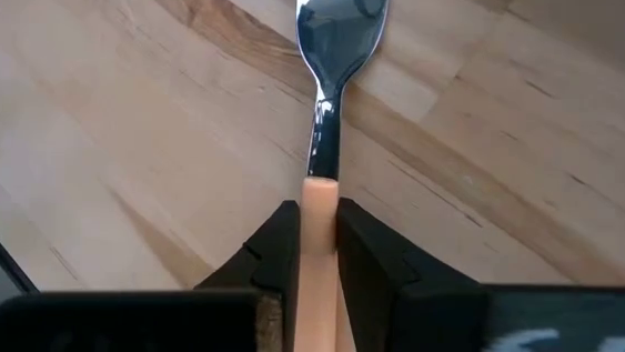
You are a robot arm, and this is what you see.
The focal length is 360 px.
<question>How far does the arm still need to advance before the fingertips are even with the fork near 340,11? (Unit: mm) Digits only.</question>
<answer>8</answer>
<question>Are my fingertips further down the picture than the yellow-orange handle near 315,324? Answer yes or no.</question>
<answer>no</answer>
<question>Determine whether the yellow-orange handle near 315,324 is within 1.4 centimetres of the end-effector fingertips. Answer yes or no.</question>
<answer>no</answer>
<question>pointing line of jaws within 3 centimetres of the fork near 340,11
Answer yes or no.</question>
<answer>no</answer>
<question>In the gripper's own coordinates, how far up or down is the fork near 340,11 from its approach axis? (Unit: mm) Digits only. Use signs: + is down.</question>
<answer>-57</answer>
